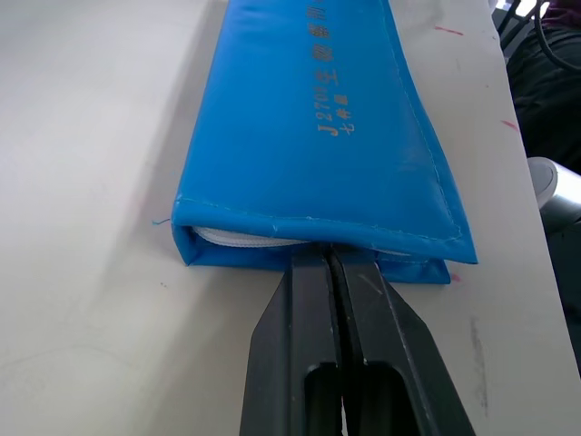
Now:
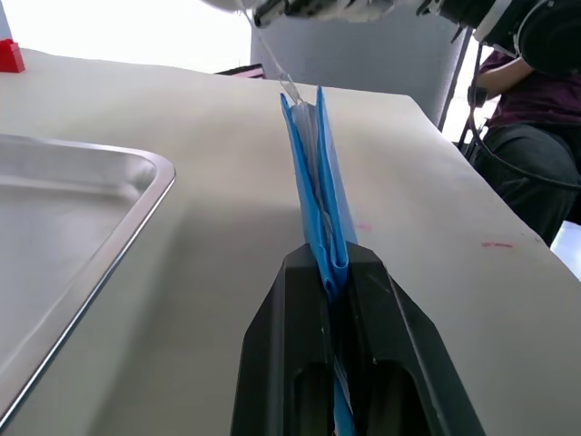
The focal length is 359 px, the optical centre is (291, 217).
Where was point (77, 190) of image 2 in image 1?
out of view
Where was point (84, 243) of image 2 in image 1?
out of view
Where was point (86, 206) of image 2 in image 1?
out of view
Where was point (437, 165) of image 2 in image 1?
out of view
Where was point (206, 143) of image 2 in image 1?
out of view
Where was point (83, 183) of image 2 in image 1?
out of view
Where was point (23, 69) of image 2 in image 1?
out of view
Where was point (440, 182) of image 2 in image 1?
out of view
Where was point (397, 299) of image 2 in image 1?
on the gripper
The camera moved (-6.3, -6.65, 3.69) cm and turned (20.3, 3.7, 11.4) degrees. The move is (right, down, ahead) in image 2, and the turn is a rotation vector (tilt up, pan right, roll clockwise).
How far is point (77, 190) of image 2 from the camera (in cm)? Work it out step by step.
In image 1: out of view, so can't triangulate
Depth by eye ≈ 25.0 cm
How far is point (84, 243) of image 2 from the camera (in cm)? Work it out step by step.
In image 1: out of view, so can't triangulate
Depth by eye ≈ 20.2 cm
